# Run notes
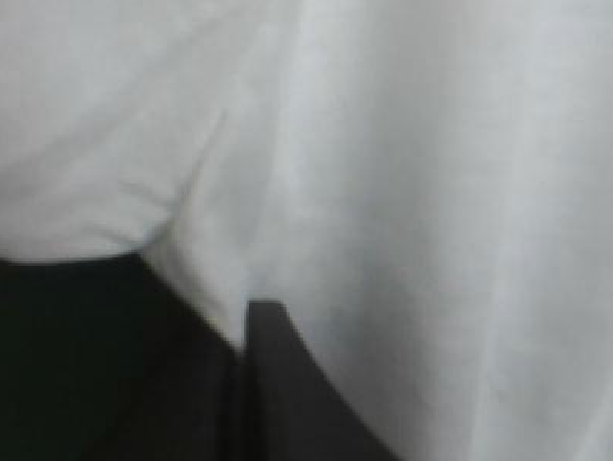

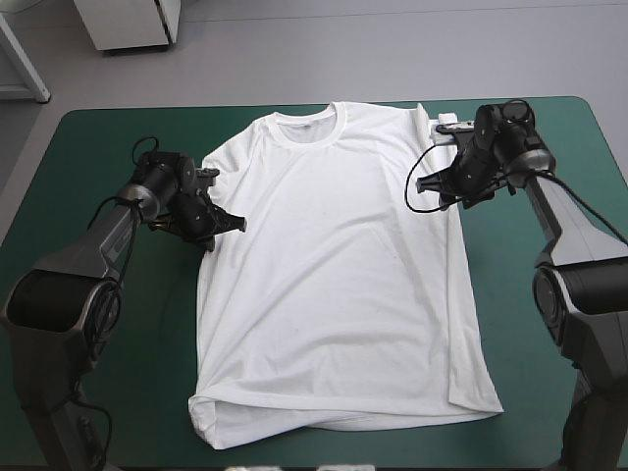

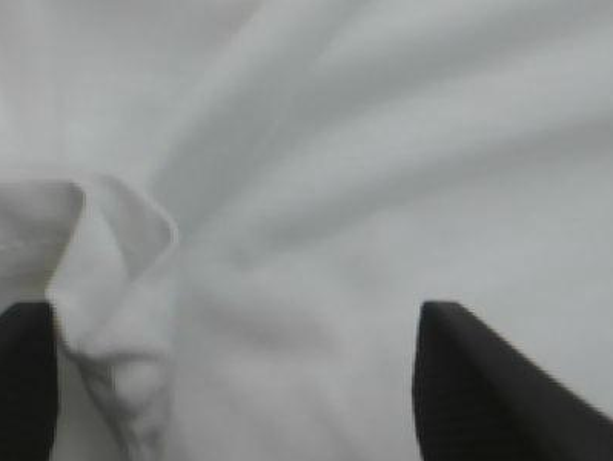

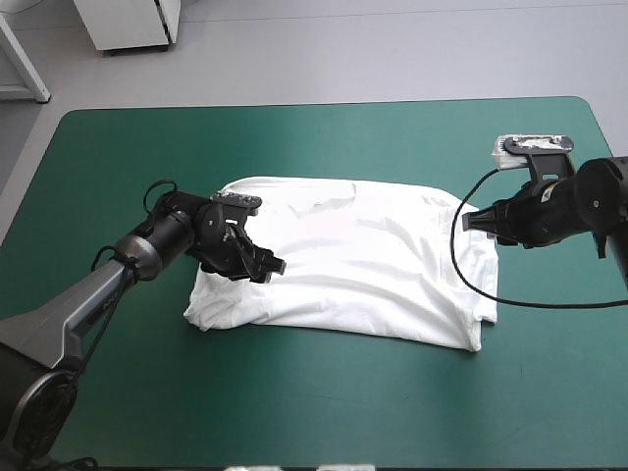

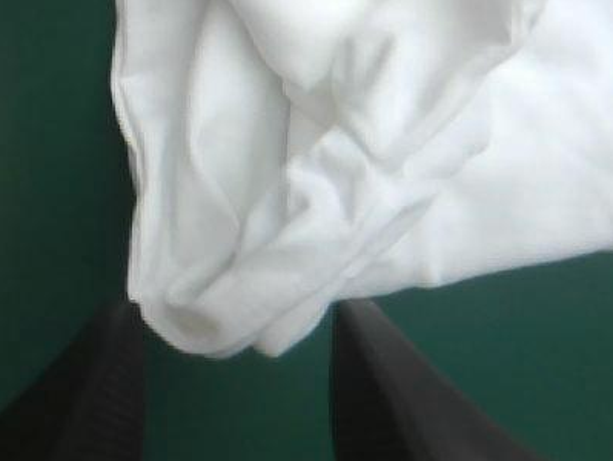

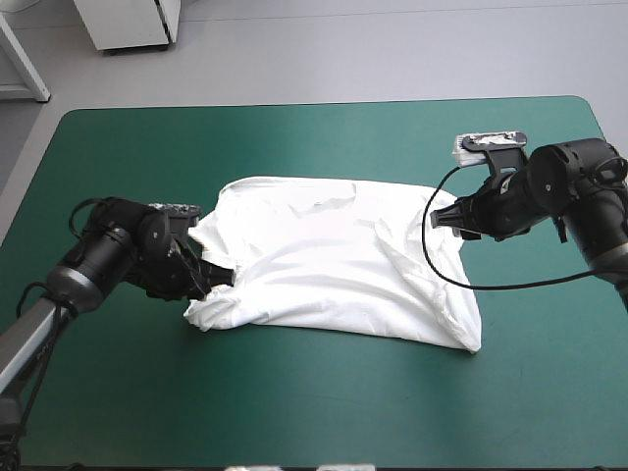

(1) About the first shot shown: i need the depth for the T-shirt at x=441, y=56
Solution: Looks like 11.2 cm.
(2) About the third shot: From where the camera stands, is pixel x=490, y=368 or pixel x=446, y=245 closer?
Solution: Pixel x=490, y=368 is closest.
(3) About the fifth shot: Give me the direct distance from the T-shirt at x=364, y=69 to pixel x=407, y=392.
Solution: My estimate is 8.8 cm.
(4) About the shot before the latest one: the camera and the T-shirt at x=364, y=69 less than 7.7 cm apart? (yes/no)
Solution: no
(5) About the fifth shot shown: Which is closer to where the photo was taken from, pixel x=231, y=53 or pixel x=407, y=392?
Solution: That would be pixel x=407, y=392.
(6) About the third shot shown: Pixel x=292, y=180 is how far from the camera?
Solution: Depth: 16.8 cm.
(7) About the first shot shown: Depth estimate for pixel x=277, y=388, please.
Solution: The depth is 9.1 cm.
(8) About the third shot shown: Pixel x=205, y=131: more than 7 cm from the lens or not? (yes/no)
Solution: yes
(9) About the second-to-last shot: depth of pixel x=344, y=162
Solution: Around 16.1 cm.
